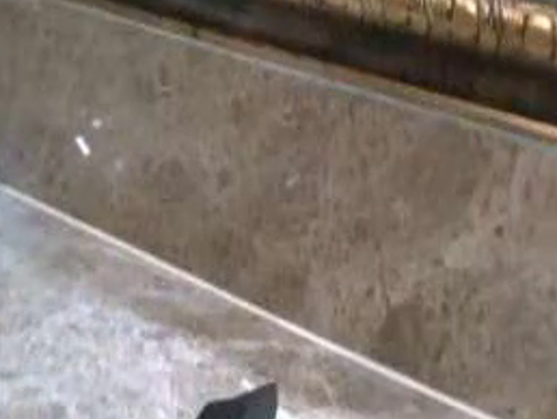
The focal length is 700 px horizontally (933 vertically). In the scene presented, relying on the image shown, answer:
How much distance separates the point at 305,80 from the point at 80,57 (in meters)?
0.185

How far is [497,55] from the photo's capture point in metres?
0.338

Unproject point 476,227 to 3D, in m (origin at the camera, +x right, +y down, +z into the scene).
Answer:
(0.107, 0.008, 0.370)

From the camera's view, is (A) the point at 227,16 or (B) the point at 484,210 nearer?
(B) the point at 484,210

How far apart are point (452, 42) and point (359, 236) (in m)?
0.107

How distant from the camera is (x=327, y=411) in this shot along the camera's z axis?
38.8cm

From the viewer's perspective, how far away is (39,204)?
57.6 centimetres

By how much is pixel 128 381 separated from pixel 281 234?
0.359 feet

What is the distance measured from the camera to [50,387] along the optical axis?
396 millimetres

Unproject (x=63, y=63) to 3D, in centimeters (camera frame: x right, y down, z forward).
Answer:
(-14.9, -7.8, 53.3)

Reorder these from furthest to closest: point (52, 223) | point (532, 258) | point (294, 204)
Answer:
point (52, 223)
point (294, 204)
point (532, 258)

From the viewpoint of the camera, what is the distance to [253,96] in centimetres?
44.2

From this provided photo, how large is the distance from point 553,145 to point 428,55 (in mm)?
75

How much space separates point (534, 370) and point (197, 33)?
260 mm

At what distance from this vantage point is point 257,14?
423 mm

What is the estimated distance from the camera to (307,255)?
438 mm

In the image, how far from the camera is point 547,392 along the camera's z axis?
0.361m

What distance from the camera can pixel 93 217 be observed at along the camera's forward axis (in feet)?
1.783

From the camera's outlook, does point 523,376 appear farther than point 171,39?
No

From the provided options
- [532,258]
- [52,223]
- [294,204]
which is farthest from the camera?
[52,223]

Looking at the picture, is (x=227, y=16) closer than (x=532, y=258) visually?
No

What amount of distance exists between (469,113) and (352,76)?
0.073 meters

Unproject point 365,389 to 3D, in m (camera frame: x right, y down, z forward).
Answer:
(0.051, 0.078, 0.406)
